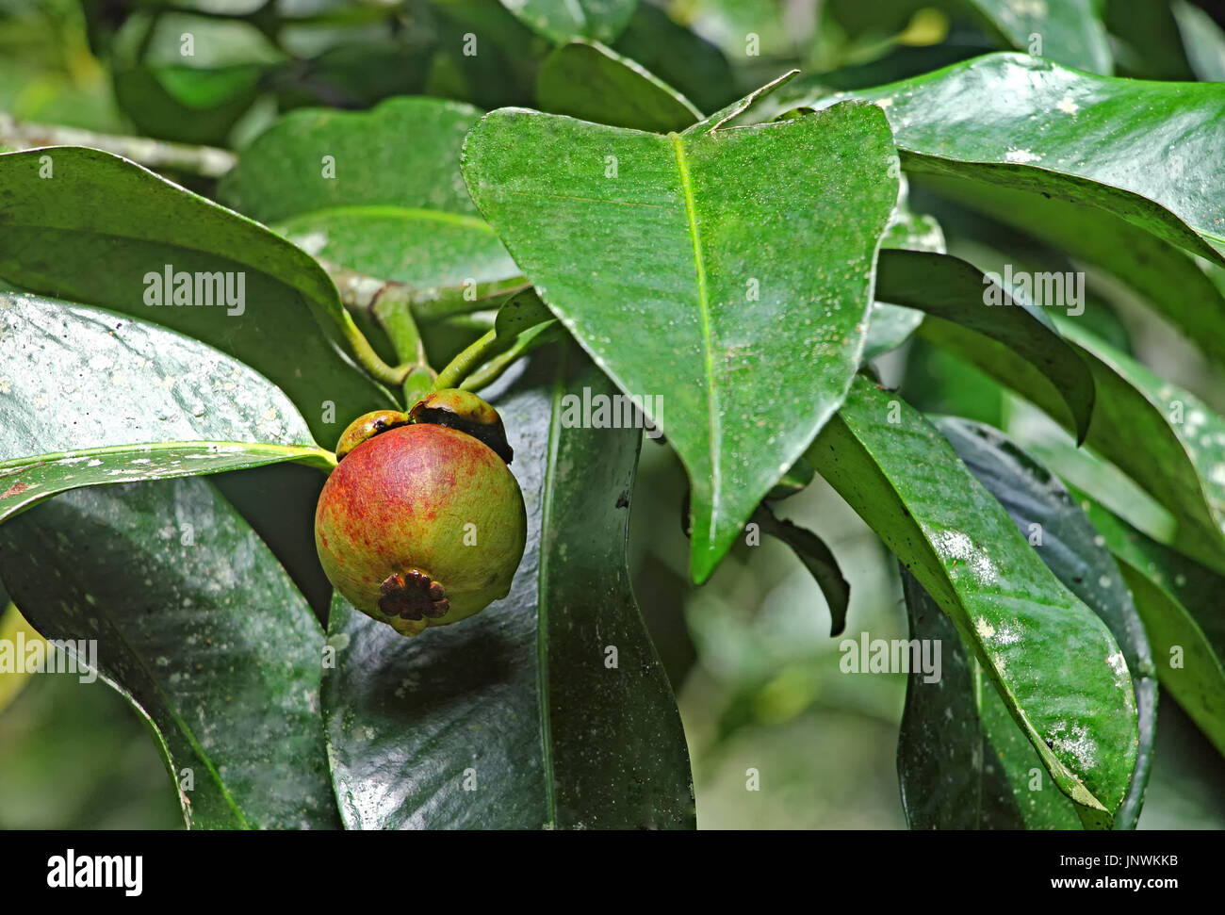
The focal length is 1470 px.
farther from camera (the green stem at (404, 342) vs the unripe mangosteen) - The green stem.
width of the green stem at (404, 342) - 0.8 centimetres.
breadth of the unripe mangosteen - 4.9 centimetres.
